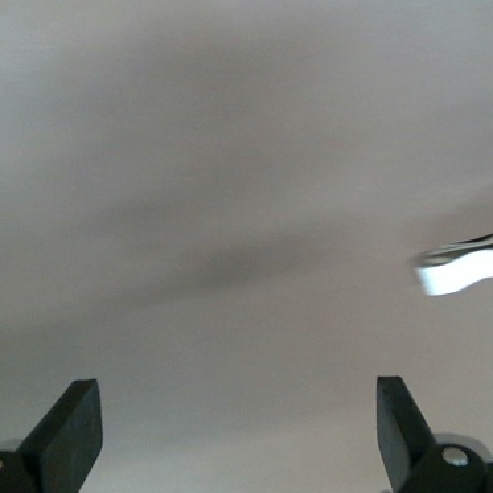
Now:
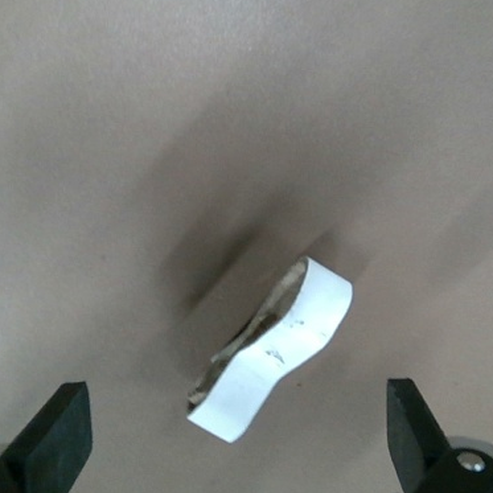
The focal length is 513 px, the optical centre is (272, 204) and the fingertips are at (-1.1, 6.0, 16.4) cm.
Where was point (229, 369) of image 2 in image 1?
[465, 256]
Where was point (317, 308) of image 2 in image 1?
out of view
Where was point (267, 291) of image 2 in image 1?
out of view
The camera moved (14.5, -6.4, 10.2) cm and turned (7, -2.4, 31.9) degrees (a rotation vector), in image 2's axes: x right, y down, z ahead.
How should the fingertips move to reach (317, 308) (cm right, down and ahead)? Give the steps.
Same point in image 1: out of view, so can't triangulate
Depth by eye ~ 16.4 cm
Right of the camera = (x - centre x) * depth / focal length = (317 - 272) * 16.4 / 513 = 1.4 cm
Down from the camera = (y - centre y) * depth / focal length = (308 - 204) * 16.4 / 513 = 3.3 cm
Offset = (right, down, depth) - fingertips = (1.4, 3.3, 16.4) - (-1.1, 6.0, 16.4) = (2.5, -2.7, 0.0) cm
Between the fingers? no
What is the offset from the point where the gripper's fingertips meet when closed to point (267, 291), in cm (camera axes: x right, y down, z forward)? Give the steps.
Same point in image 1: out of view, so can't triangulate
Depth by eye ~ 18.6 cm
Right of the camera = (x - centre x) * depth / focal length = (267 - 272) * 18.6 / 513 = -0.2 cm
Down from the camera = (y - centre y) * depth / focal length = (291 - 204) * 18.6 / 513 = 3.2 cm
Offset = (right, down, depth) - fingertips = (-0.2, 3.2, 18.6) - (-1.1, 6.0, 16.4) = (0.9, -2.8, 2.2) cm
Between the fingers? no
